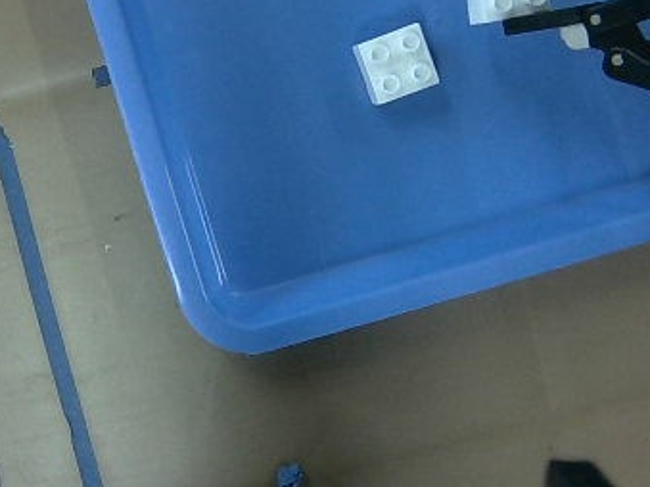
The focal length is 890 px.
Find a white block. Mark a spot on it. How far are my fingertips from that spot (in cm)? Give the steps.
Where the fingertips would meet: pixel (277, 472), depth ~ 16.0 cm
White block: pixel (397, 62), depth ~ 44.1 cm
Forward = object depth - fingertip depth = 44.1 - 16.0 = 28.1 cm
Right of the fingertips ~ 8.2 cm
Down from the fingertips ~ -10.3 cm
Total distance = sqrt(forward**2 + right**2 + down**2) = sqrt(28.1**2 + 8.2**2 + (-10.3)**2) = 31.0 cm
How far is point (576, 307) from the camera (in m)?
0.467
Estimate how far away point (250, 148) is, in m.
0.464
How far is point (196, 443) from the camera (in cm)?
47.4
